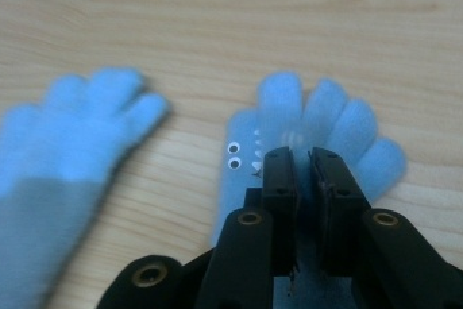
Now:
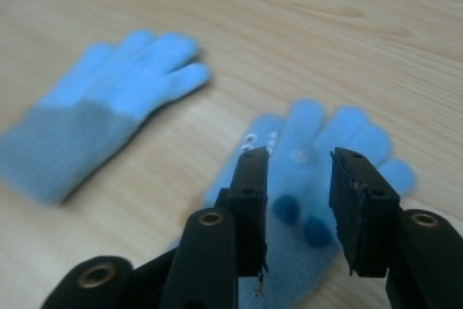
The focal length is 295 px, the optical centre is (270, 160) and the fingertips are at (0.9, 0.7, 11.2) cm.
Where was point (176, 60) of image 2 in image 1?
[121, 98]
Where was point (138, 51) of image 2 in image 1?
[72, 102]
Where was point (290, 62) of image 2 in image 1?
[250, 62]
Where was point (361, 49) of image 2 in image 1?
[318, 27]
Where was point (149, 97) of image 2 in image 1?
[105, 151]
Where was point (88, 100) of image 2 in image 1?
[28, 179]
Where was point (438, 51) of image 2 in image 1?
[394, 9]
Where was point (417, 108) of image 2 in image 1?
[399, 71]
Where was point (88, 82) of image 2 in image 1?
[21, 158]
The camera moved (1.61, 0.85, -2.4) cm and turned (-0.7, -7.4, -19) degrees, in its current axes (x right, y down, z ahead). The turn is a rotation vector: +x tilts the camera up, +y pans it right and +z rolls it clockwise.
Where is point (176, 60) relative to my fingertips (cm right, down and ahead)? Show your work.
In image 1: (121, 98)
Lens distortion: small
With the camera's turn undone = (121, 98) rotated by (0.7, 7.4, 19) degrees = (192, 60)
Parallax in x = 192 - 176 = 16 px
Pixels from centre = 192 - 270 = -78 px
Depth = (focal length * move right - pixels from centre * move ahead) / parallax = (295 * 1.61 - (-78) * (-2.4)) / 16 = (474.95 - 187.2) / 16 = 287.75 / 16 = 18.0 cm
Right of the camera = (x - centre x) * depth / focal length = (176 - 270) * 18.0 / 295 = -5.7 cm
Down from the camera = (y - centre y) * depth / focal length = (60 - 160) * 18.0 / 295 = -6.1 cm
Offset = (right, down, depth) - fingertips = (-5.7, -6.1, 18.0) - (0.9, 0.7, 11.2) = (-6.6, -6.8, 6.8) cm
Is that point where the fingertips would close? no
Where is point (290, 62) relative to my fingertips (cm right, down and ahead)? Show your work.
In image 1: (250, 62)
Lens distortion: small
With the camera's turn undone = (250, 62) rotated by (0.7, 7.4, 19) degrees = (321, 62)
Parallax in x = 321 - 290 = 31 px
Pixels from centre = 321 - 270 = 51 px
Depth = (focal length * move right - pixels from centre * move ahead) / parallax = (295 * 1.61 - 51 * (-2.4)) / 31 = (474.95 - (-122.4)) / 31 = 597.35 / 31 = 19.3 cm
Right of the camera = (x - centre x) * depth / focal length = (290 - 270) * 19.3 / 295 = 1.3 cm
Down from the camera = (y - centre y) * depth / focal length = (62 - 160) * 19.3 / 295 = -6.4 cm
Offset = (right, down, depth) - fingertips = (1.3, -6.4, 19.3) - (0.9, 0.7, 11.2) = (0.4, -7.1, 8.1) cm
Is that point where the fingertips would close? no
